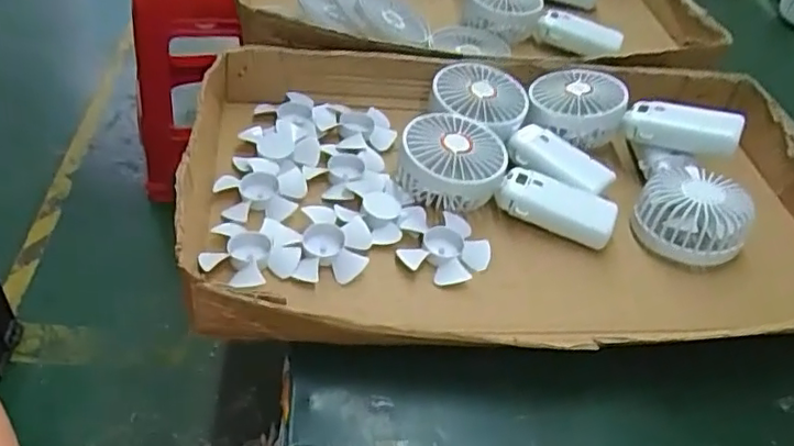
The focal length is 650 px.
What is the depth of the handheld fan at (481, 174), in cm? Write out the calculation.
Endpoints: (398, 144), (617, 217)
Physical size ≈ 18.9 cm
Size in the image = sqrt((617 - 398)^2 + (217 - 144)^2) = 231 px
Depth = focal length * physical size / size in the image = 650 * 18.9 / 231 = 53.2 cm
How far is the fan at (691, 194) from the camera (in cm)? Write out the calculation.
Endpoints: (689, 105), (689, 267)
Physical size ≈ 13.5 cm
Size in the image = 267 - 105 = 162 px
Depth = focal length * physical size / size in the image = 650 * 13.5 / 162 = 54.2 cm
